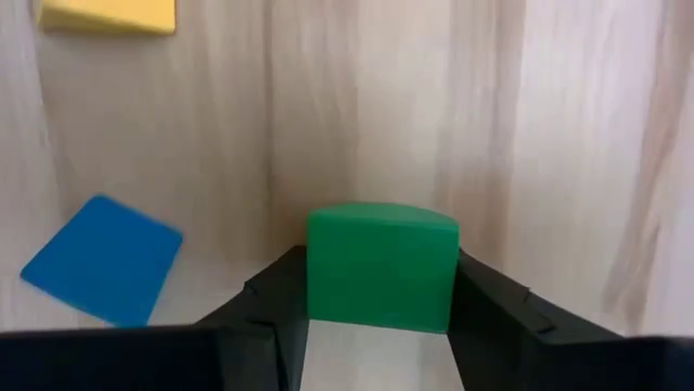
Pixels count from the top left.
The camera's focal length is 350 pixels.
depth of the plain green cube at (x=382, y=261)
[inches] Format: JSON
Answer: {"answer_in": 3.3}
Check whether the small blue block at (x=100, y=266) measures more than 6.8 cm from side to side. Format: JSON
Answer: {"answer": false}
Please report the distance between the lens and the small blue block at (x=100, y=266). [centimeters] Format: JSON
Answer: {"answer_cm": 10.0}
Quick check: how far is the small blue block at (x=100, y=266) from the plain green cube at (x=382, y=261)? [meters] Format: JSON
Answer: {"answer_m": 0.081}
